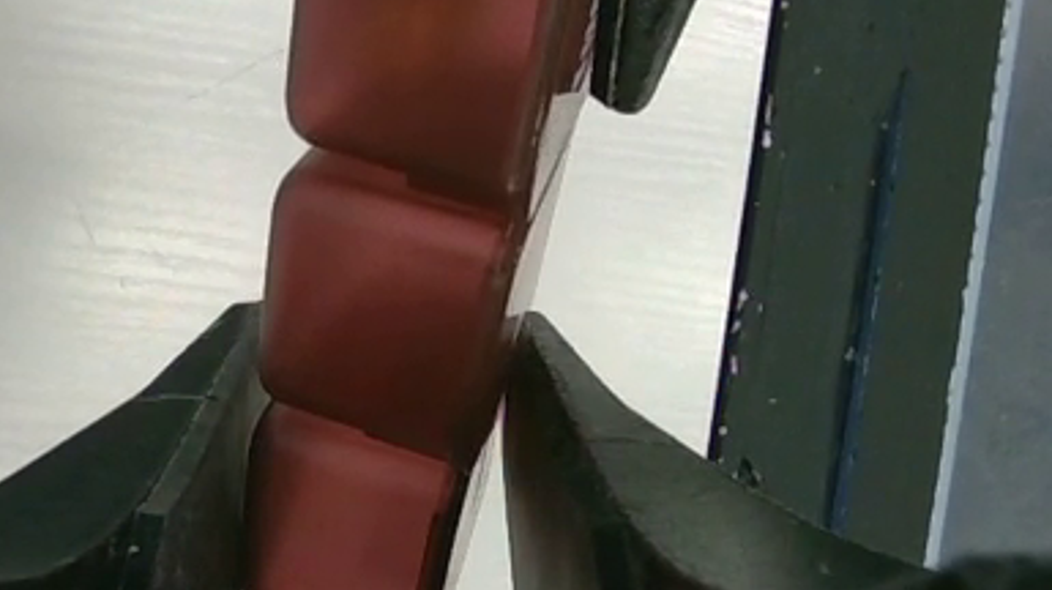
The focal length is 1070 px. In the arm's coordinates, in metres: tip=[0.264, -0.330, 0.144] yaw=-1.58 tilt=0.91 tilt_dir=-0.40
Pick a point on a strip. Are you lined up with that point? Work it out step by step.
Strip: at (416, 66)
Spot straight below the gripper: (155, 256)
Error right in the image ~ -0.025 m (measured in the arm's xy plane; from this camera angle, the point appears right of the landing spot)
Error up in the image ~ 0.033 m
Image right, in the arm's axes = (cos(yaw), sin(yaw)) = (cos(-1.58), sin(-1.58)) = (-0.009, -1.000)
Image up, in the arm's axes = (-sin(yaw), cos(yaw)) = (1.000, -0.009)
Move = error right * image right + error up * image up = -0.025 * (-0.009, -1.000) + 0.033 * (1.000, -0.009) = (0.033, 0.025) m
Goal = tip + move = (0.264, -0.330) + (0.033, 0.025) = (0.297, -0.305) m
Length of the move = sqrt(0.033**2 + 0.025**2) = 0.041 m
Lined up (within 0.02 m)? 0.041 >= 0.02, so no
